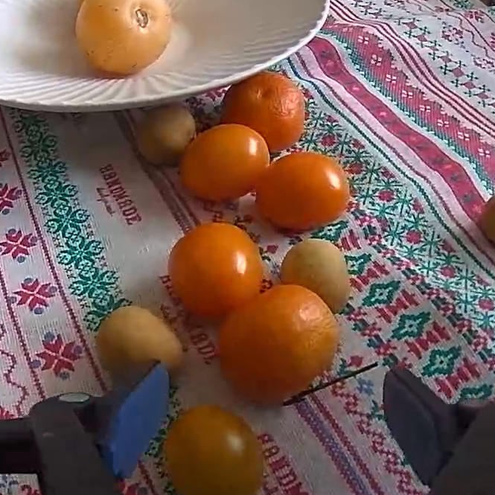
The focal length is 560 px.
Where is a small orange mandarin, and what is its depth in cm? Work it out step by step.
Position in the image: (215, 266)
Opposite edges: (174, 290), (255, 245)
Apparent size = sqrt((255 - 174)**2 + (290 - 245)**2) = 93 px
True size ~ 3.2 cm
Distance = focal length * true size / apparent size = 560 * 3.2 / 93 = 19.3 cm
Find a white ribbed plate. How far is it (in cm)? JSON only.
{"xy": [244, 1], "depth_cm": 30.2}
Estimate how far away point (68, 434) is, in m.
0.085
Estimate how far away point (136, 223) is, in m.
0.222
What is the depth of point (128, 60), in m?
0.261
